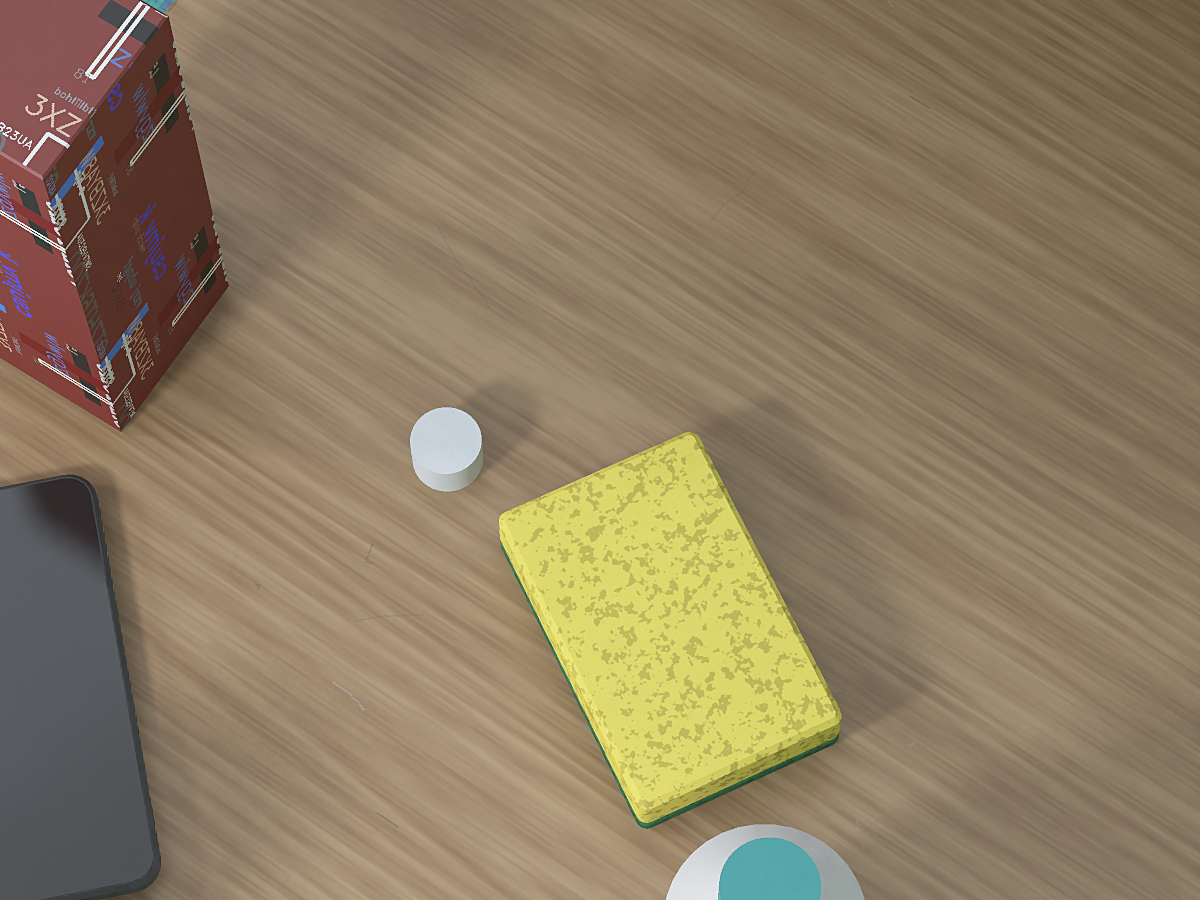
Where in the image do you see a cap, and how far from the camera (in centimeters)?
[446, 449], 139.0 centimeters

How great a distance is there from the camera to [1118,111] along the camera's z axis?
1.45 meters

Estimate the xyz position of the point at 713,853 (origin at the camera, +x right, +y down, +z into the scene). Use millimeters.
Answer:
(34, 122, 1249)

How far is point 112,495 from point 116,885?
0.457 feet

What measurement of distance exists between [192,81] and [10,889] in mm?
301

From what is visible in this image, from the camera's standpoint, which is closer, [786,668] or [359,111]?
[786,668]

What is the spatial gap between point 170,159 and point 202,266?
0.292 ft

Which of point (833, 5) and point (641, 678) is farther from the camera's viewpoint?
point (833, 5)

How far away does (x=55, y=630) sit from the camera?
137.6cm

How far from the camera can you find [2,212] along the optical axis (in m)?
1.27

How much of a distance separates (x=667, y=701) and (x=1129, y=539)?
0.563 ft

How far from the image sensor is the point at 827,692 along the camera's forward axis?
1.35m

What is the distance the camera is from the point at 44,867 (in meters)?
1.35

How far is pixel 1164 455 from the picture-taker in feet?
4.61

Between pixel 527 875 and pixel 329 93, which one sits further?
pixel 329 93

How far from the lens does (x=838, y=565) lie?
4.566 feet

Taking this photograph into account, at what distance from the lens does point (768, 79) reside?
4.785ft

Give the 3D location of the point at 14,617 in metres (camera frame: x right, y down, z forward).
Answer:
(-0.195, 0.056, 1.378)
